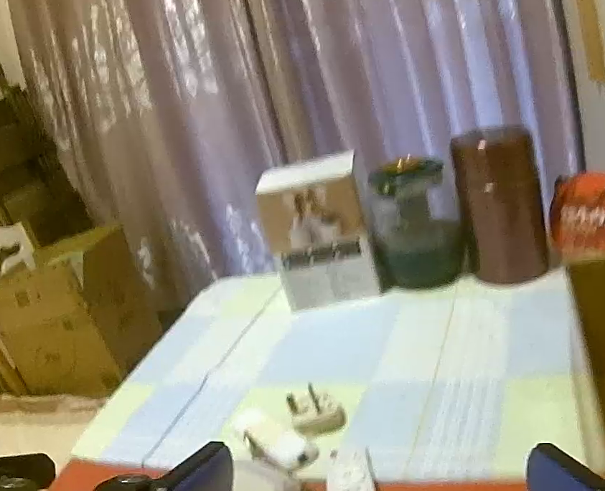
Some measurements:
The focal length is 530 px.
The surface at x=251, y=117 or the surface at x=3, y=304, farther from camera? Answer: surface at x=251, y=117
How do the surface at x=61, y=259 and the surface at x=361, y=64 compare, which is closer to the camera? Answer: surface at x=61, y=259
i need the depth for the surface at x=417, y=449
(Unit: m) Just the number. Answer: 0.45
